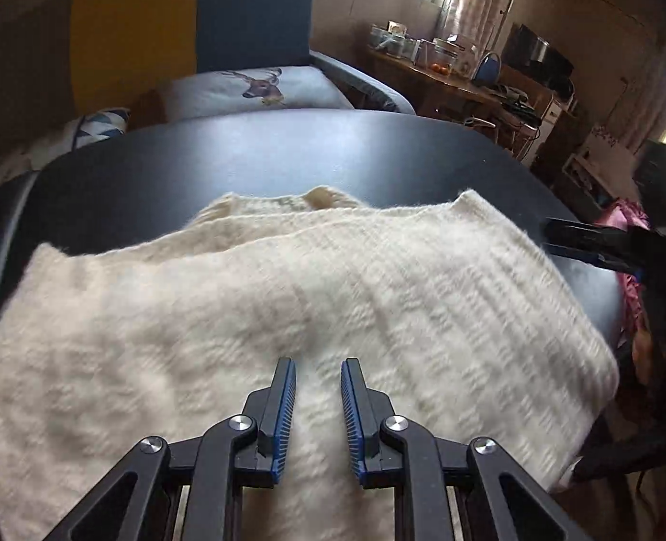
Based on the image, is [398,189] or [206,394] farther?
[398,189]

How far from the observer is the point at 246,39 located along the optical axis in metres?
0.65

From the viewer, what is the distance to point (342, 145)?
0.37 meters

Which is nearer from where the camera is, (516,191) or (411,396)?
(411,396)

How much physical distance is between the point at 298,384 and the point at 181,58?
89.6cm

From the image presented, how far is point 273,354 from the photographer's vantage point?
0.13m

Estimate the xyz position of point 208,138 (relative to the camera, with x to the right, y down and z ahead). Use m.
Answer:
(-0.152, -0.165, 0.315)

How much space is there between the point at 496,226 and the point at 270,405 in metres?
0.26

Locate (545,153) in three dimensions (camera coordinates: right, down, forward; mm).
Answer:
(1879, -1044, 1939)

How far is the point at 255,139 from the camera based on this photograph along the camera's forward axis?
0.33m

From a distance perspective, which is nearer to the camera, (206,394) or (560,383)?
(206,394)

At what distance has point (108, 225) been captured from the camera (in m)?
0.21

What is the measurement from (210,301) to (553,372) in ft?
0.72

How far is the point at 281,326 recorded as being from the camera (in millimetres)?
139

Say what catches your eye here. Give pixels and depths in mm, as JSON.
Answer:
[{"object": "deer cushion", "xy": [257, 86], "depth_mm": 633}]

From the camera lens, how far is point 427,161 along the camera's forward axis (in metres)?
0.40

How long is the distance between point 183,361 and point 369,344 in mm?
90

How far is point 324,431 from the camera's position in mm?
109
